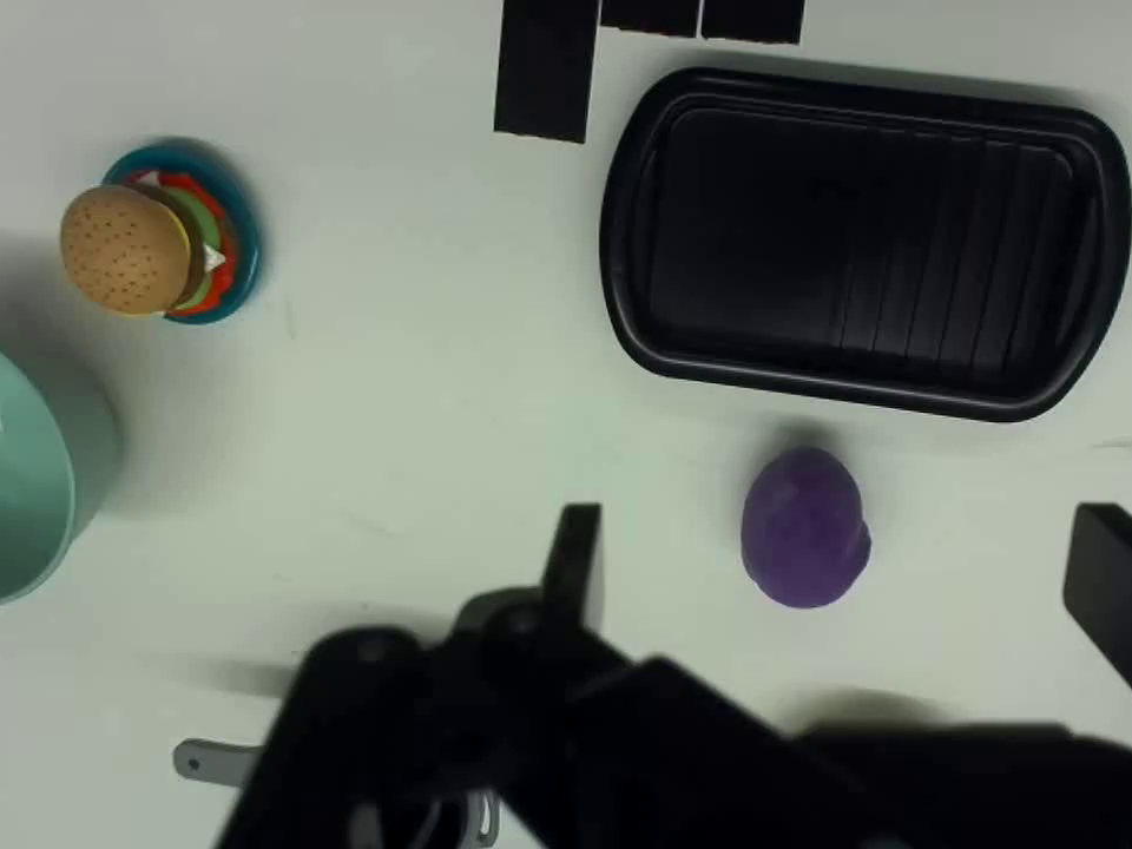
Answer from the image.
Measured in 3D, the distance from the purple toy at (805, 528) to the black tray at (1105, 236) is 0.206 metres.
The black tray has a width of 0.160 metres.
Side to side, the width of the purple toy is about 0.066 metres.
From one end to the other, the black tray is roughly 0.264 metres.
